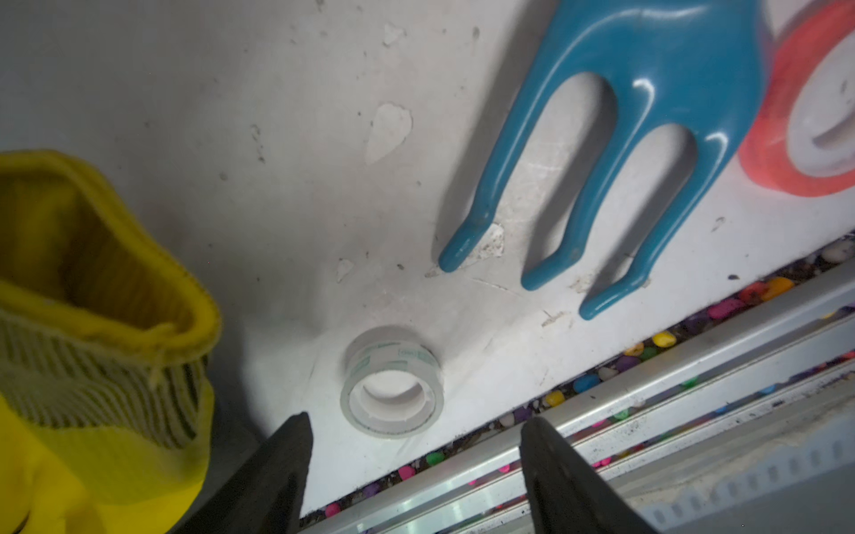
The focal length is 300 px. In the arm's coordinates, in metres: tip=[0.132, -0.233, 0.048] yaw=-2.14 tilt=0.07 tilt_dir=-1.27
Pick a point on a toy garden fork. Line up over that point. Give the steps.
Toy garden fork: at (681, 56)
Where the gripper would land: (418, 376)
Offset right in the image ≈ 0.066 m
Offset up in the image ≈ 0.098 m
Image right, in the arm's axes = (cos(yaw), sin(yaw)) = (cos(-2.14), sin(-2.14)) = (-0.539, -0.842)
Image up, in the arm's axes = (-sin(yaw), cos(yaw)) = (0.842, -0.539)
Move = offset right * image right + offset up * image up = 0.066 * (-0.539, -0.842) + 0.098 * (0.842, -0.539) = (0.047, -0.108) m
New position = tip + move = (0.132, -0.233) + (0.047, -0.108) = (0.179, -0.341) m
Length of the move = sqrt(0.047^2 + (-0.108)^2) = 0.118 m
Already lined up (within 0.02 m)? 0.118 >= 0.02, so no
